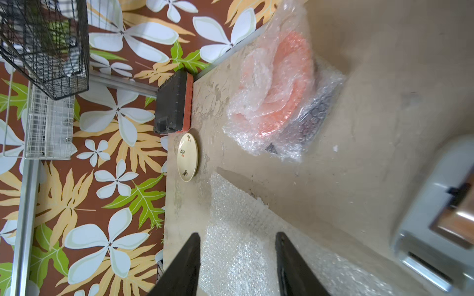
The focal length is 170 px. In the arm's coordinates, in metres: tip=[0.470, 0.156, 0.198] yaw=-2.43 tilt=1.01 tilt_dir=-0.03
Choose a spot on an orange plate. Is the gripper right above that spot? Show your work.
Orange plate: at (281, 81)
Spot straight below the gripper: (346, 205)
Error right in the picture ≈ -0.031 m
Error up in the picture ≈ 0.140 m
Picture right, in the arm's axes = (cos(yaw), sin(yaw)) = (cos(-2.43), sin(-2.43)) = (-0.757, -0.653)
Picture up, in the arm's axes = (-sin(yaw), cos(yaw)) = (0.653, -0.757)
Move = error right * picture right + error up * picture up = -0.031 * (-0.757, -0.653) + 0.140 * (0.653, -0.757) = (0.115, -0.086) m
Goal = tip + move = (0.470, 0.156) + (0.115, -0.086) = (0.585, 0.070) m
Length of the move = sqrt(0.115^2 + (-0.086)^2) = 0.144 m
Lined up (within 0.02 m)? 0.144 >= 0.02, so no
